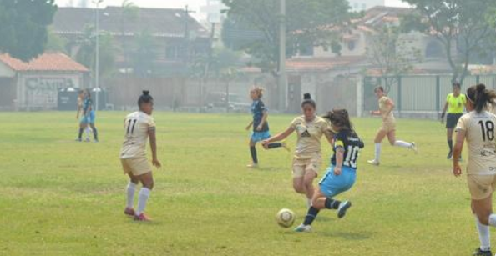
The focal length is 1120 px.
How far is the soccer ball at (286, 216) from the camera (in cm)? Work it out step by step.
Edges: (285, 208), (285, 228)
Actual span ≈ 24.4 cm
Apparent span = 228 - 208 = 20 px
Distance from the camera = focal length * actual span / apparent span = 1120 * 24.4 / 20 = 1366.4 cm
